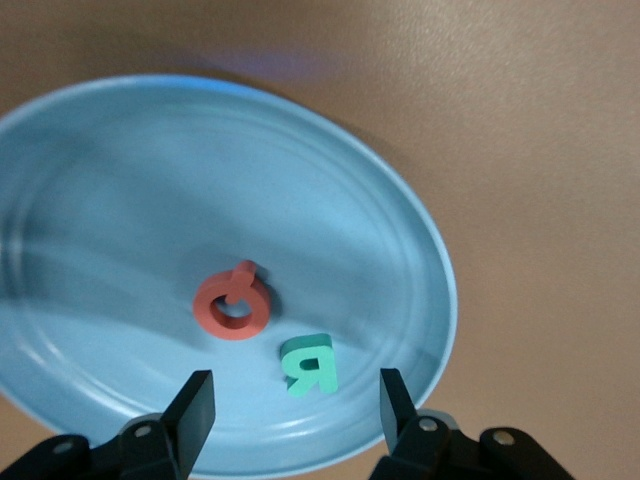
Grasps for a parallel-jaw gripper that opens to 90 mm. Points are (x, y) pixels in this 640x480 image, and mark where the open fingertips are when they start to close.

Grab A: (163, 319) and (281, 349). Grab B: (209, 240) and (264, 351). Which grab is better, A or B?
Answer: B

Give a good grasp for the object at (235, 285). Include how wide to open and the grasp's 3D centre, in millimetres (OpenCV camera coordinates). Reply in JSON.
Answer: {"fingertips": [[168, 287], [293, 316]], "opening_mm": 55, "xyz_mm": [-39, 26, 167]}

